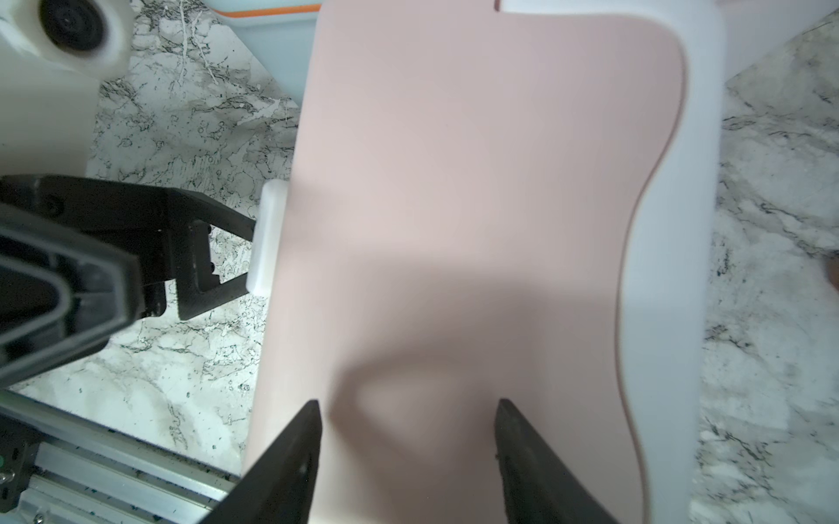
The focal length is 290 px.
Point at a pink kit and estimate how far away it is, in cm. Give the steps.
Pixel: (453, 182)
Edge pixels: (281, 243), (706, 277)
Size in pixels = √((706 - 281)² + (277 - 243)²) = 426 px
Actual size ≈ 14.4 cm
Distance = focal length · actual size / size in pixels = 290 · 14.4 / 426 = 9.8 cm
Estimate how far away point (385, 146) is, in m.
0.108
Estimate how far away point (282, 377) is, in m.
0.105
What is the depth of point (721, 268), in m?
0.232
